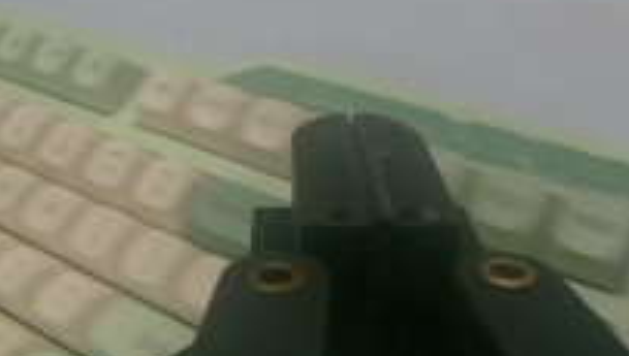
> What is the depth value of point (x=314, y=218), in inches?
3.1 in.
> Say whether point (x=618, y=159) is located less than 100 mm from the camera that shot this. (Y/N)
N.
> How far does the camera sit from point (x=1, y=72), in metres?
0.226 m.
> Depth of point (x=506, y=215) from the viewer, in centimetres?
15.1 cm.
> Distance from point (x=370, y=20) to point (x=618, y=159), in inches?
4.9 in.
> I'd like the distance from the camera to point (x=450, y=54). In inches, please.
9.5 in.
